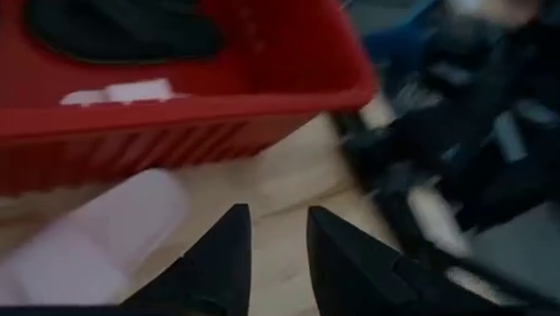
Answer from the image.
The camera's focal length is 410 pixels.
[request] Which is at less depth: point x=51, y=210 or point x=94, y=297?
[reply] point x=94, y=297
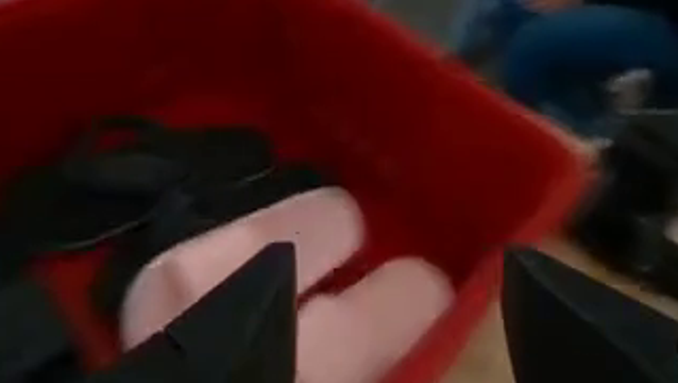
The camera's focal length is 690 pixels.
[request] Which is at less depth: point x=551, y=292 or point x=647, y=173?
[reply] point x=551, y=292
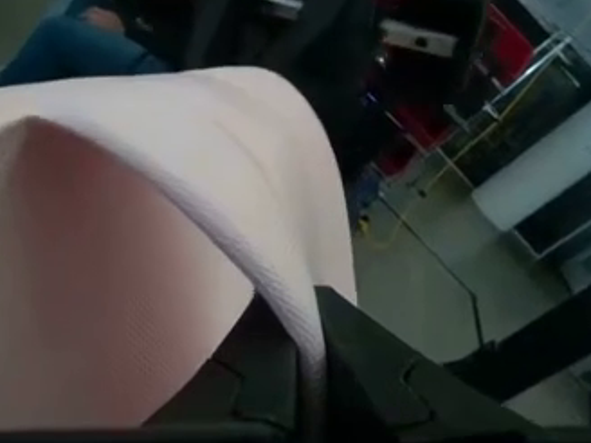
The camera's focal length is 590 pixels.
[request] Which is at less depth: point x=325, y=20 or point x=548, y=352?
[reply] point x=325, y=20
